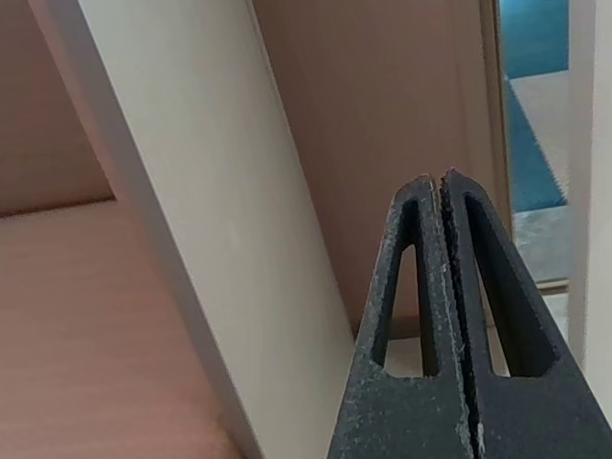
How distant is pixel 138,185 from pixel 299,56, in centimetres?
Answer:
about 48.3 centimetres
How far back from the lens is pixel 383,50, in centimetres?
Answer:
about 86.2 centimetres
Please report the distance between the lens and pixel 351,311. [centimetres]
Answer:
about 108.1 centimetres
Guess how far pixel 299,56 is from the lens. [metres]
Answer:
about 0.869 metres
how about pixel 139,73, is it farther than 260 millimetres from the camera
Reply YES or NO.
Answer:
YES
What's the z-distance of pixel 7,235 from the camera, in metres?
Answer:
about 0.967 metres
